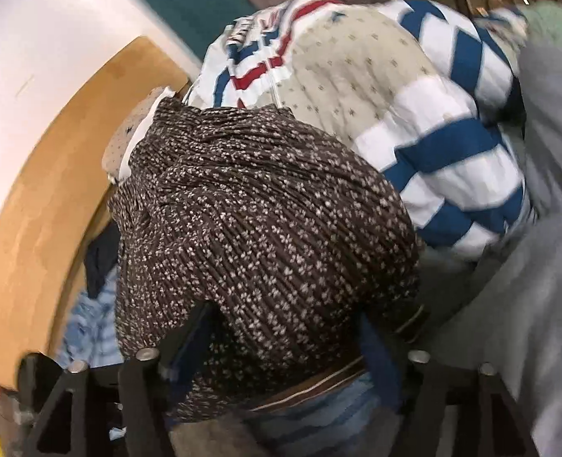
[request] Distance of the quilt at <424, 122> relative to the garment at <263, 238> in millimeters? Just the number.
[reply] 185
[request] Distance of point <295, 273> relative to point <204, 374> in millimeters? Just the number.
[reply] 72
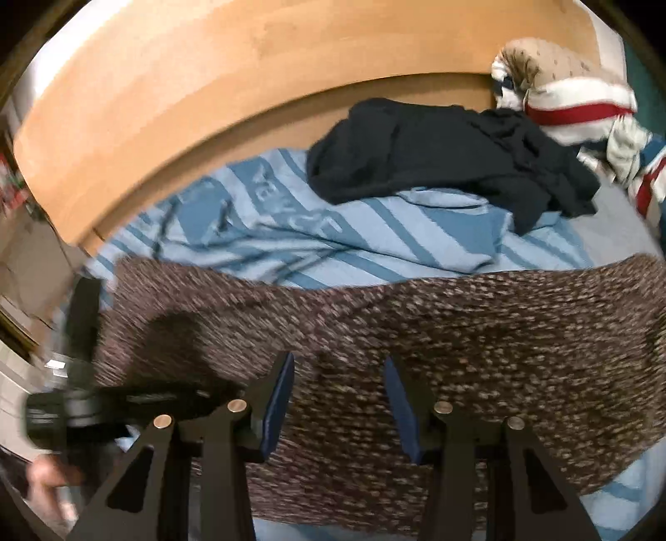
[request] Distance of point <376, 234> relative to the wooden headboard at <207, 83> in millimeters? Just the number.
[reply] 318
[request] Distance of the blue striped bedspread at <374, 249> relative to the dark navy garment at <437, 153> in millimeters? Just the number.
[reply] 134
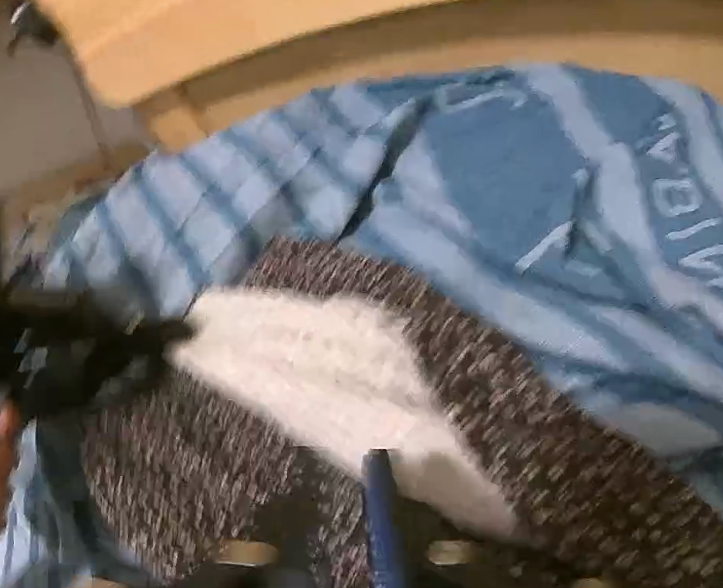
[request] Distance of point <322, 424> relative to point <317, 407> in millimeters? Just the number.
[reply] 6
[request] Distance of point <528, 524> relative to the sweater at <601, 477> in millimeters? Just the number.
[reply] 24
